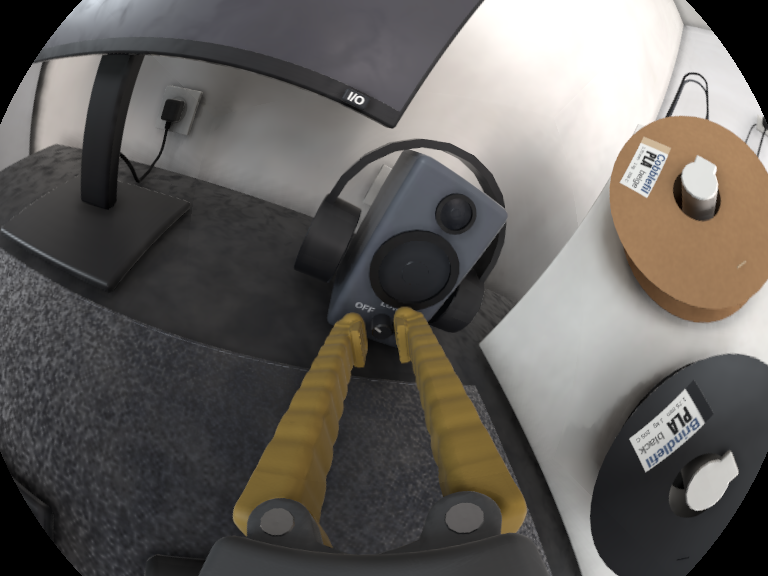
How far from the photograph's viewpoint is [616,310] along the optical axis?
0.192m

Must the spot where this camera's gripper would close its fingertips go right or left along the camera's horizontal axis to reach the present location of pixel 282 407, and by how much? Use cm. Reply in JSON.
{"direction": "left", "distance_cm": 6.9}

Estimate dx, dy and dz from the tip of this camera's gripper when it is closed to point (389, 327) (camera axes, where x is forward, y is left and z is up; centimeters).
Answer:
(-0.1, -0.8, 0.5)

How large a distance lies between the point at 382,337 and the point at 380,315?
0.83 inches

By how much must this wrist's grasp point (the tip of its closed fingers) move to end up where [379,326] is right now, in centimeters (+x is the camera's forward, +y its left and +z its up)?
(-0.3, 0.1, 0.7)

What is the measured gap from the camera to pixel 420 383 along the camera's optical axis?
125mm

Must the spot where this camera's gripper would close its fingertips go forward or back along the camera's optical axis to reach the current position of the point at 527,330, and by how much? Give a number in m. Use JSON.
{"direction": "forward", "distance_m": 0.065}

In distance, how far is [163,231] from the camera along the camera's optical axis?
20.4cm

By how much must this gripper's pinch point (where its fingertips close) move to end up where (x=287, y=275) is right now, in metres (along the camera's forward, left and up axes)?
(0.048, 0.109, 0.056)

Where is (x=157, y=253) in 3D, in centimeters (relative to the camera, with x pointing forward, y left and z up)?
(18.5, 23.6, 3.6)

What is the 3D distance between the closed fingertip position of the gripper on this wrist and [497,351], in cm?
20.0

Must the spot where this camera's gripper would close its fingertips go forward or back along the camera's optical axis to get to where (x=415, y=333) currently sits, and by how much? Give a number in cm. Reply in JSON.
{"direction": "back", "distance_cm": 5.1}

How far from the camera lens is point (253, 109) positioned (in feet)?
1.014

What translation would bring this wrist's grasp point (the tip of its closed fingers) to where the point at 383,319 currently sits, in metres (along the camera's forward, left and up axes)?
(0.003, -0.003, 0.012)

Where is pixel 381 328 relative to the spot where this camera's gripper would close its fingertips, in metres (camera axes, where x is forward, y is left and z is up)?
(-0.002, -0.001, 0.004)

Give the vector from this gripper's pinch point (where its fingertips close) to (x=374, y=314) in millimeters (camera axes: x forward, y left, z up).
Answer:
(13, 6, 16)

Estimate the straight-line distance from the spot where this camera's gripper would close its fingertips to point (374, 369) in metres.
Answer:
0.039

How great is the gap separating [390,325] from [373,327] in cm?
1.6

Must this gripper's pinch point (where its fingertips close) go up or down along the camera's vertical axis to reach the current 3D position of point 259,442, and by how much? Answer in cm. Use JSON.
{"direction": "down", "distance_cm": 5.8}

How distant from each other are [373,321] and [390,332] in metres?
0.019
